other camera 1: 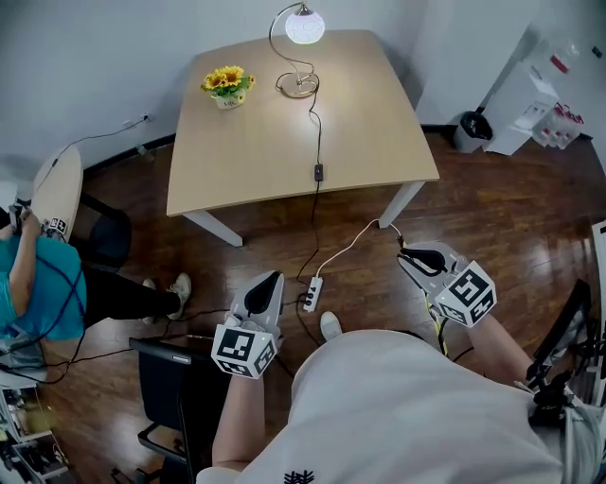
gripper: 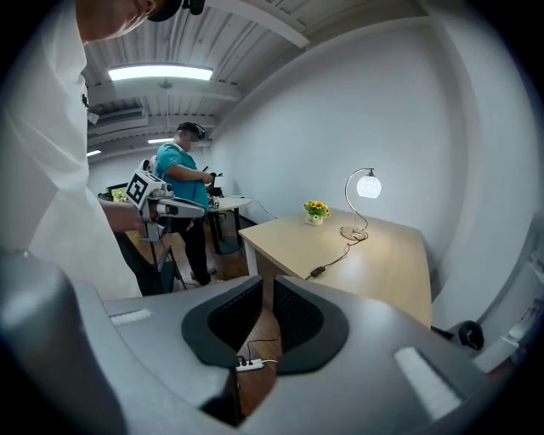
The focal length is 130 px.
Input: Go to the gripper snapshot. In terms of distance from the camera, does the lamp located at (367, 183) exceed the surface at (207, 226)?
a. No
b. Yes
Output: a
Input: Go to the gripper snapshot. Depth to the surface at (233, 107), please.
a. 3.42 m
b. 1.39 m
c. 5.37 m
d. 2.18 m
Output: d
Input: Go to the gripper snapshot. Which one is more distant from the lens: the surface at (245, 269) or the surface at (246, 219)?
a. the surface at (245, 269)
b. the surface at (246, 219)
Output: b
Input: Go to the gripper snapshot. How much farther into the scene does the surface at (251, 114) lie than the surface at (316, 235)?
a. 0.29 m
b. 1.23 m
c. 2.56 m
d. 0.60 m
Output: b
